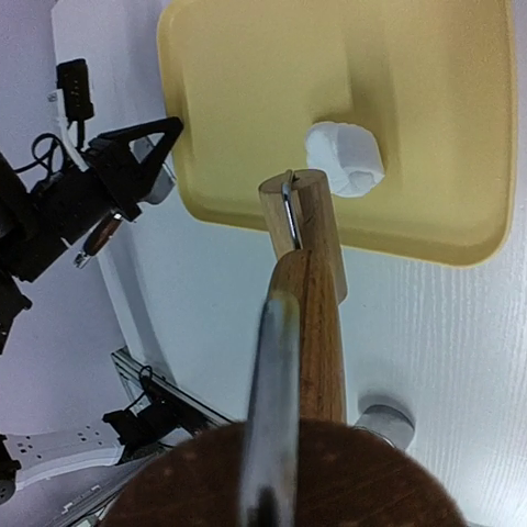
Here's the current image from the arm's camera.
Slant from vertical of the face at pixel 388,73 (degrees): 90°
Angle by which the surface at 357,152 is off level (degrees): 60°
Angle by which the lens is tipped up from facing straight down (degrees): 50°
